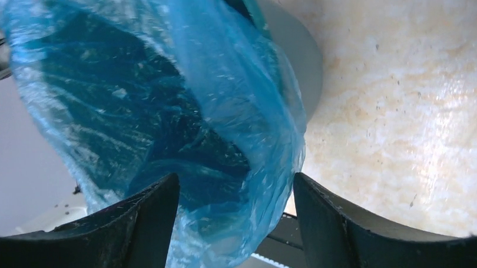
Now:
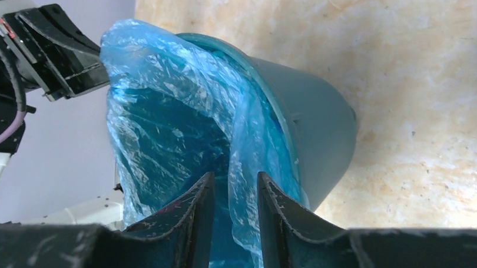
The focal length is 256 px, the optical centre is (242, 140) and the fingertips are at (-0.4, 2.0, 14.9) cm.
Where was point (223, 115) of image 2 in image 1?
[155, 24]
